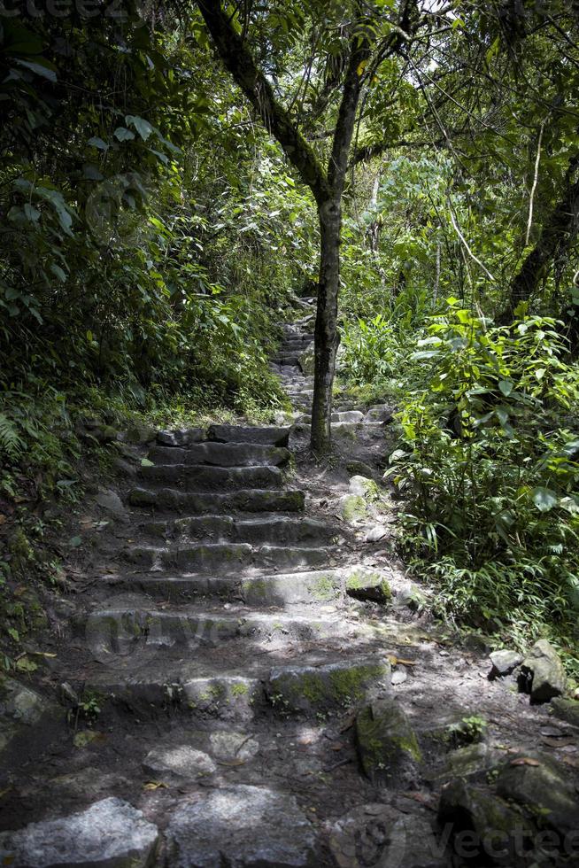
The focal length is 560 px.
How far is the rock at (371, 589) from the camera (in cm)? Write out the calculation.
Edges: (344, 584), (391, 591)
Physical size ≈ 31.9 cm
Apparent size = √((391 - 344)² + (591 - 584)²) = 48 px
Distance from the camera = focal length × physical size / apparent size = 560 × 31.9 / 48 = 372.2 cm
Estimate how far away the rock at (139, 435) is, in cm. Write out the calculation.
Edges: (126, 432), (157, 432)
Physical size ≈ 31.0 cm
Apparent size = 157 - 126 = 31 px
Distance from the camera = focal length × physical size / apparent size = 560 × 31.0 / 31 = 560.0 cm
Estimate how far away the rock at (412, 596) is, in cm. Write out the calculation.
Edges: (395, 598), (426, 598)
Physical size ≈ 21.2 cm
Apparent size = 426 - 395 = 31 px
Distance from the camera = focal length × physical size / apparent size = 560 × 21.2 / 31 = 383.0 cm
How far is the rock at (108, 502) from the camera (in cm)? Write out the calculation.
Edges: (95, 495), (126, 516)
Physical size ≈ 30.7 cm
Apparent size = √((126 - 95)² + (516 - 495)²) = 37 px
Distance from the camera = focal length × physical size / apparent size = 560 × 30.7 / 37 = 464.6 cm
